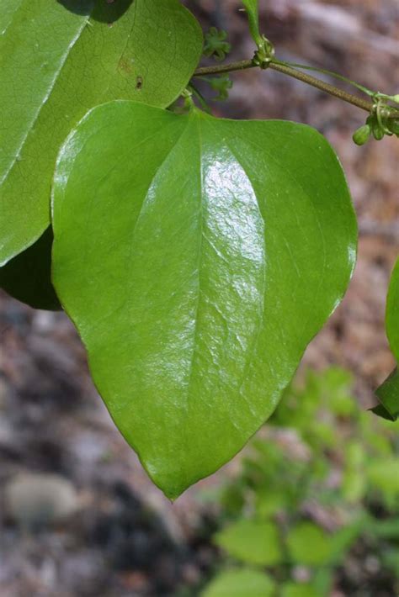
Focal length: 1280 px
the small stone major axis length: 41 millimeters.
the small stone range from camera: 711 millimeters.
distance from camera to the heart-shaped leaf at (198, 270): 313 millimeters.
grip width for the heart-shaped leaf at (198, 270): 73 millimeters.
